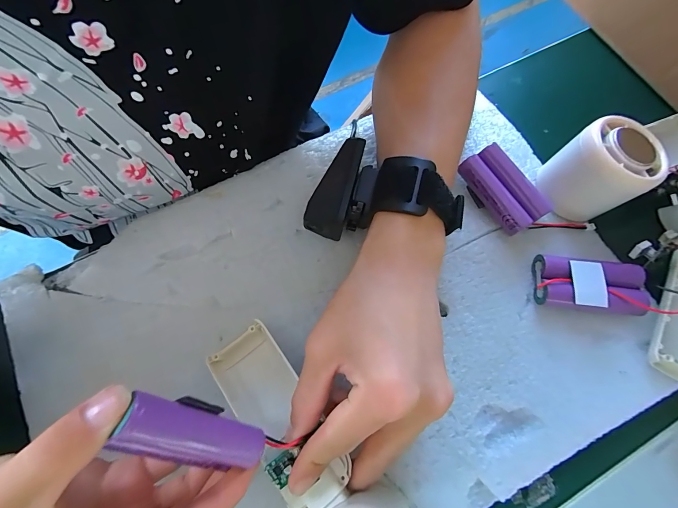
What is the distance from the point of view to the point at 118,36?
163 millimetres

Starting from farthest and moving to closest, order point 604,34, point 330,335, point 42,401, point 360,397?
point 604,34 → point 42,401 → point 330,335 → point 360,397

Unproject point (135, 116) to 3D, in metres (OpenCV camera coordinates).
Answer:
(-0.126, -0.086, 0.204)

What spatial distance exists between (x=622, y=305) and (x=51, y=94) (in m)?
0.358

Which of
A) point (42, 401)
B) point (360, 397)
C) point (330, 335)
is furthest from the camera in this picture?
point (42, 401)

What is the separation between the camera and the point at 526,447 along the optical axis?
0.682 feet

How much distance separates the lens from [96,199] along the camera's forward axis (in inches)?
8.09

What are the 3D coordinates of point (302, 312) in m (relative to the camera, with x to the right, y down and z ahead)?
(-0.026, 0.041, 0.232)

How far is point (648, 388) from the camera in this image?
21.3cm

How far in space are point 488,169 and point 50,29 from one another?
0.261m

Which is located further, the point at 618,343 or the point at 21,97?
the point at 618,343

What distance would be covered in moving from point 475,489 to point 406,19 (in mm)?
319

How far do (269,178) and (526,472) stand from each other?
0.264 meters

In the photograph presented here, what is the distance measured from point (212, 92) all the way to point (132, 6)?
6.5 centimetres

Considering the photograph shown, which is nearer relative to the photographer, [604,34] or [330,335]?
[330,335]

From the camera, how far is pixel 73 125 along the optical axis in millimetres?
187

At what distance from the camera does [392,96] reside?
0.234 meters

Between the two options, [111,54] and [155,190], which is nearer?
[111,54]

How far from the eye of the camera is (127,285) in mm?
232

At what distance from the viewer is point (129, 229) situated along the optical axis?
24.2 centimetres

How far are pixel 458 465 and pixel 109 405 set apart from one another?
0.194 metres

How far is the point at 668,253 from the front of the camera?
0.732 ft

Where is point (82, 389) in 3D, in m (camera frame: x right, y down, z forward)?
(-0.166, 0.088, 0.213)
